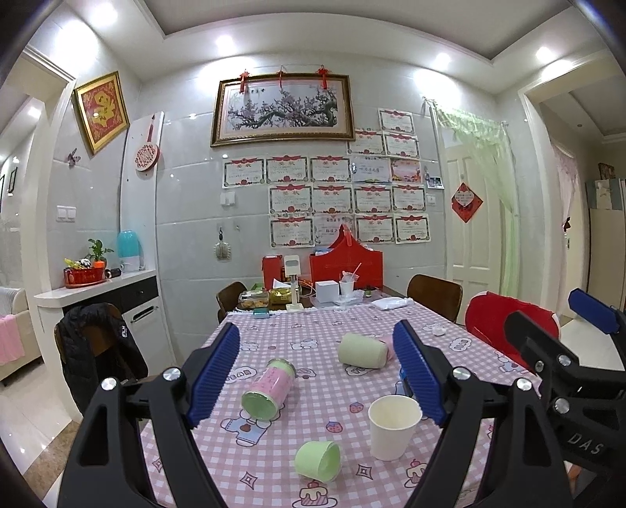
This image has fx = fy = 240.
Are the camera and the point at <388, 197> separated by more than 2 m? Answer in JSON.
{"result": false}
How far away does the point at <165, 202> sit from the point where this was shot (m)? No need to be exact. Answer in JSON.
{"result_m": 1.4}
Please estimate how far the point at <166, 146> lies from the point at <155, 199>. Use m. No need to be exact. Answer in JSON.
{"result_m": 0.4}
